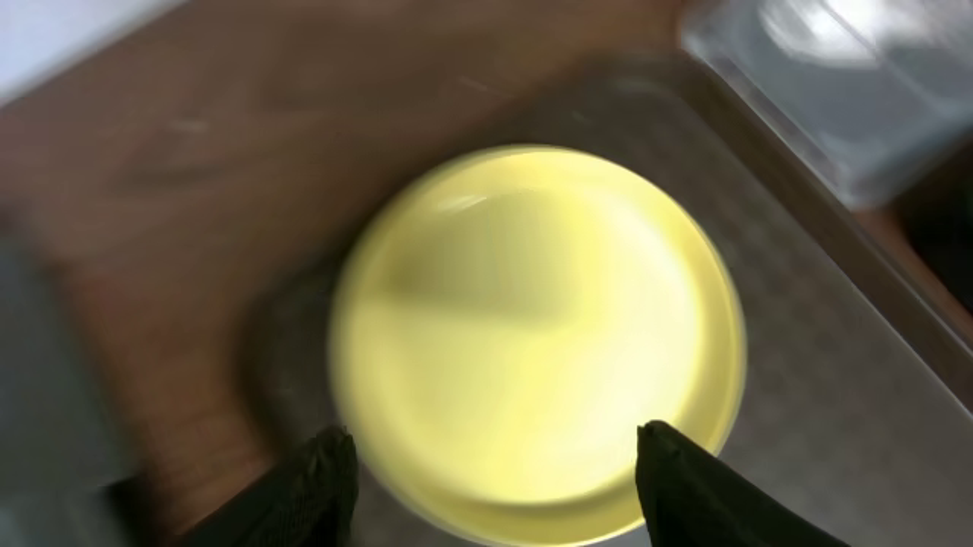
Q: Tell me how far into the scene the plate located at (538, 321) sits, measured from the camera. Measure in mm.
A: Approximately 253 millimeters
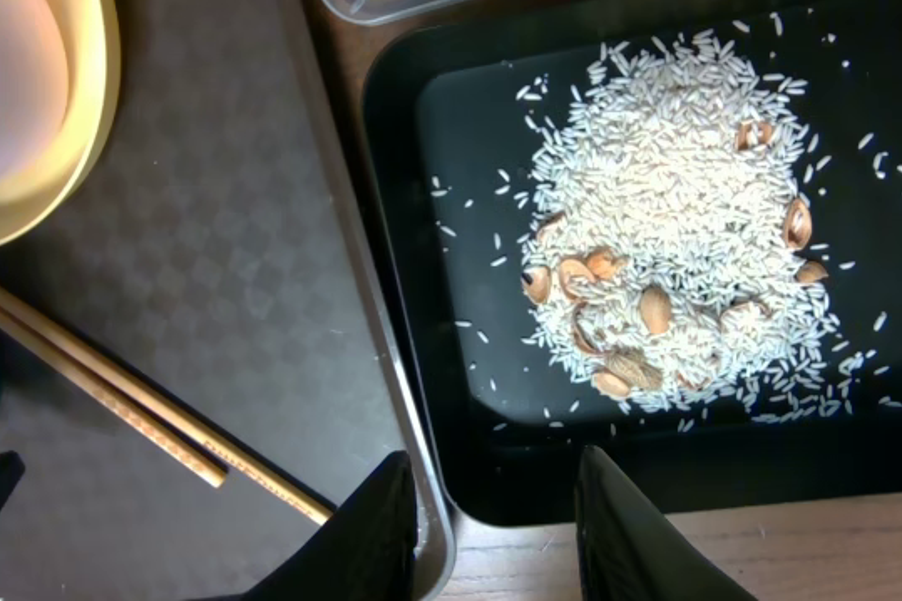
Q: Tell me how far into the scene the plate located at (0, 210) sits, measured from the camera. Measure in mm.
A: Approximately 232 millimeters
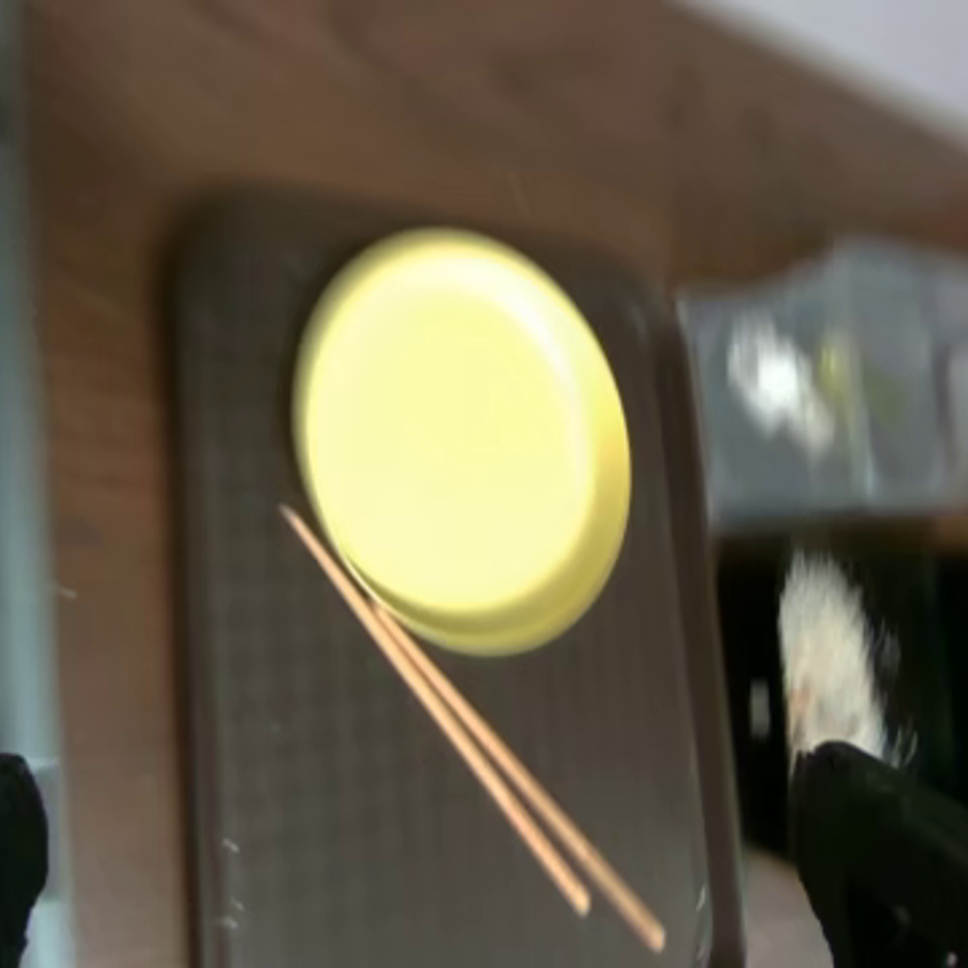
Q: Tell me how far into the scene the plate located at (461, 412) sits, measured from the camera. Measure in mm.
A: Approximately 416 millimeters
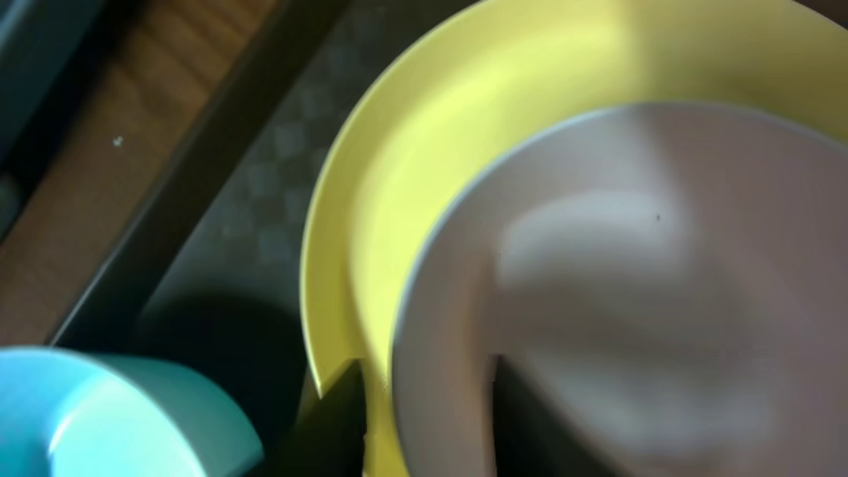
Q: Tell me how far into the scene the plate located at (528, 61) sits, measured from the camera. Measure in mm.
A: Approximately 140 millimeters
